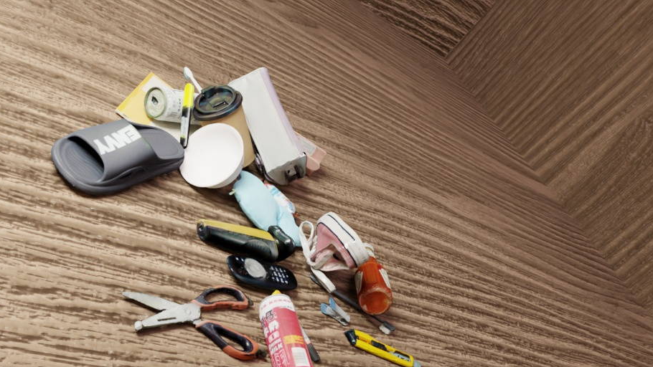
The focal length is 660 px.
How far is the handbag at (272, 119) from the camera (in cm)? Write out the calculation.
Opposite edges: (246, 73), (292, 181)
True size across the view: about 22.6 cm
Apparent size = sqrt((292 - 246)^2 + (181 - 73)^2) = 117 px
Depth = focal length * true size / apparent size = 660 * 22.6 / 117 = 127.5 cm
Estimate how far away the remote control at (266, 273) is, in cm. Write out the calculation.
Opposite edges: (228, 267), (297, 283)
True size across the view: about 11.0 cm
Apparent size = sqrt((297 - 228)^2 + (283 - 267)^2) = 71 px
Depth = focal length * true size / apparent size = 660 * 11.0 / 71 = 102.3 cm
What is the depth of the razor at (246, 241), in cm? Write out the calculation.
Opposite edges: (199, 237), (295, 246)
True size across the view: about 15.3 cm
Apparent size = sqrt((295 - 199)^2 + (246 - 237)^2) = 96 px
Depth = focal length * true size / apparent size = 660 * 15.3 / 96 = 105.2 cm
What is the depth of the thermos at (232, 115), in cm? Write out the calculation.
Opposite edges: (194, 100), (255, 157)
True size across the view: about 15.0 cm
Apparent size = sqrt((255 - 194)^2 + (157 - 100)^2) = 83 px
Depth = focal length * true size / apparent size = 660 * 15.0 / 83 = 119.3 cm
